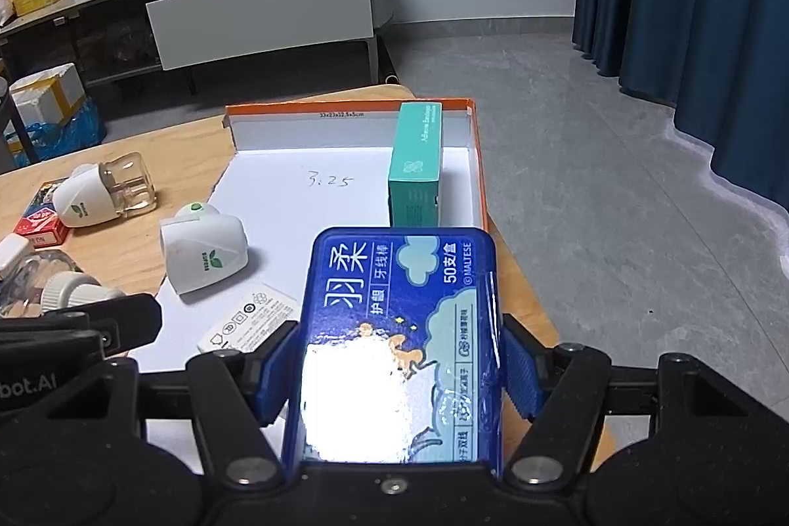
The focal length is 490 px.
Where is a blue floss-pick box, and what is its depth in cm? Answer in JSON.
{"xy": [400, 324], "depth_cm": 12.2}
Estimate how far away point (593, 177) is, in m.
1.00
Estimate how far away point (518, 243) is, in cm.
86.1
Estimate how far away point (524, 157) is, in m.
1.07
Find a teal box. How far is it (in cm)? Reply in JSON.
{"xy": [418, 134], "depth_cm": 31.4}
